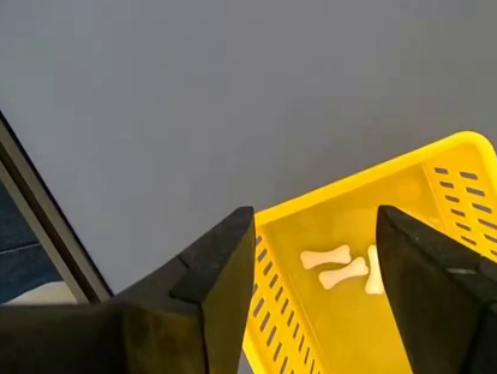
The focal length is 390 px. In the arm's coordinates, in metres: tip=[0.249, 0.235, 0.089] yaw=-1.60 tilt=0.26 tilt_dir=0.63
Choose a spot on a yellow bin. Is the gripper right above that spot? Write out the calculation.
Yellow bin: at (465, 189)
Spot straight below the gripper: (328, 196)
Error right in the picture ~ 0.056 m
Error up in the picture ~ -0.002 m
Picture right, in the arm's axes = (cos(yaw), sin(yaw)) = (cos(-1.60), sin(-1.60)) = (-0.029, -1.000)
Picture up, in the arm's axes = (-sin(yaw), cos(yaw)) = (1.000, -0.029)
Move = error right * picture right + error up * picture up = 0.056 * (-0.029, -1.000) + (-0.002) * (1.000, -0.029) = (-0.004, -0.056) m
Goal = tip + move = (0.249, 0.235) + (-0.004, -0.056) = (0.245, 0.179) m
Distance to move = sqrt((-0.004)**2 + (-0.056)**2) = 0.056 m
Lined up (within 0.02 m)? 0.056 >= 0.02, so no
